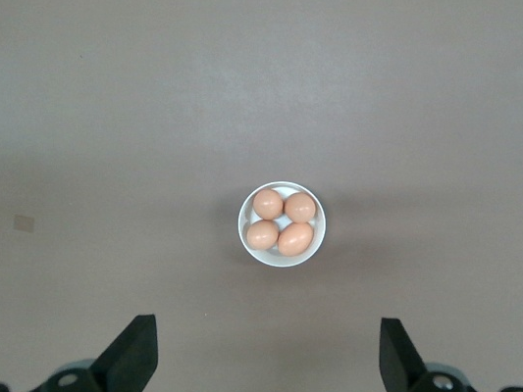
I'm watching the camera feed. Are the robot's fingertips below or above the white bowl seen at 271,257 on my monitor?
below
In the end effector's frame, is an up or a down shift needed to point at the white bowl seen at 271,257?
down
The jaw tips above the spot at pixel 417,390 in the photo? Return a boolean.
true
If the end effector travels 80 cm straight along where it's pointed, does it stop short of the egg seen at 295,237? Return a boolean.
false
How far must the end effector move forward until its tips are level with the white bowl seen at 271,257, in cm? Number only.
36.5
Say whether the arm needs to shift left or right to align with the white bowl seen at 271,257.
left
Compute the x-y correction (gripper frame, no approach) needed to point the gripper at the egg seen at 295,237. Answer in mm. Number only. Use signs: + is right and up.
[+13, -49]
